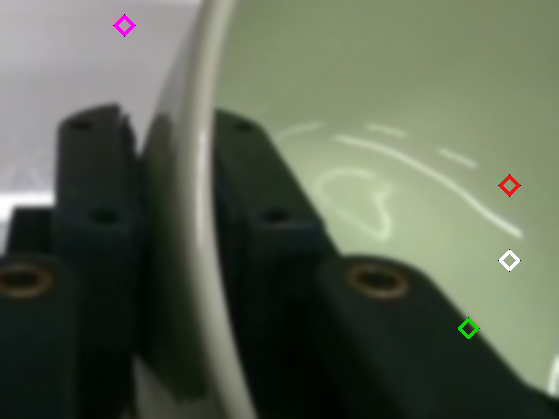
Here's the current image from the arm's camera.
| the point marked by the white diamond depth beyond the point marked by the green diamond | 0.086 metres |
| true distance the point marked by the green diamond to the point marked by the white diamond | 0.091 metres |
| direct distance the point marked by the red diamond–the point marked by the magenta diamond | 0.081 metres |
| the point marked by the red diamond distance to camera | 0.156 metres |
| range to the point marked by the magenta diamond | 0.145 metres |
